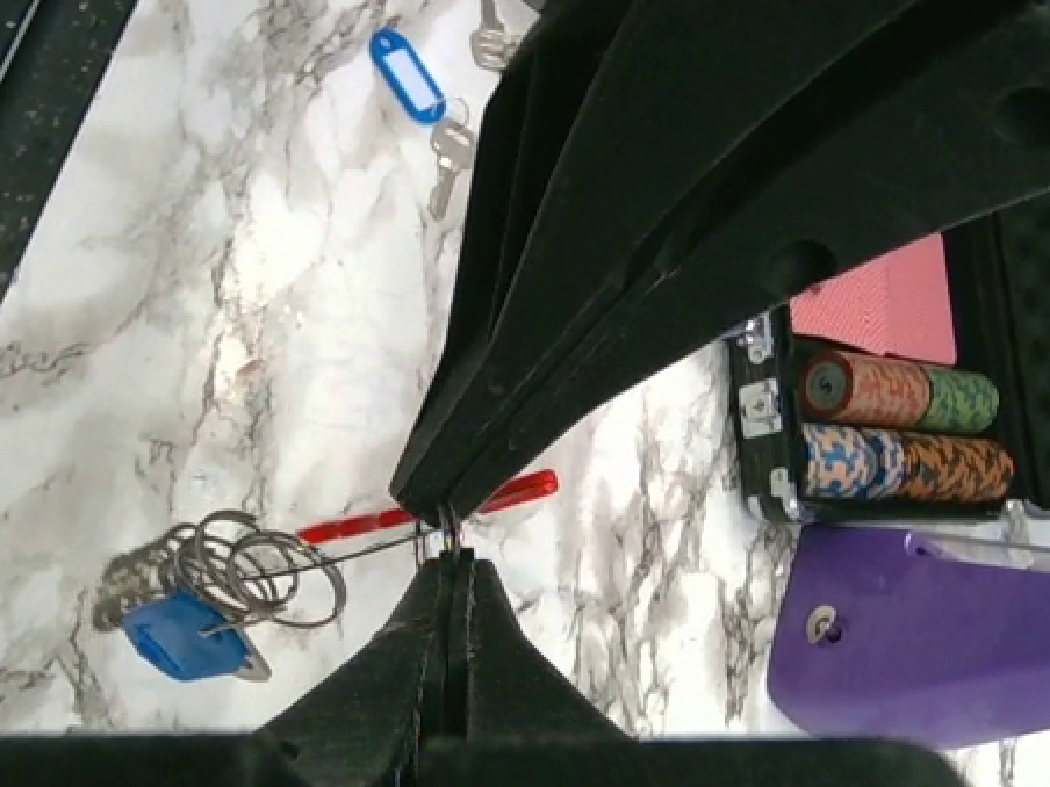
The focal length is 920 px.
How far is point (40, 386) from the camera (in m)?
0.327
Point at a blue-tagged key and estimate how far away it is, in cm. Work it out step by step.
Location: (391, 49)
Endpoints: (378, 31), (435, 119)
Apparent size = √((435 − 378)² + (119 − 31)²) = 105 px
Actual size ≈ 4.8 cm
Distance from the camera = focal length × actual size ÷ apparent size = 920 × 4.8 ÷ 105 = 42.1 cm
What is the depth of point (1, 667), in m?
0.307
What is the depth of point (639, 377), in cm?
13.3
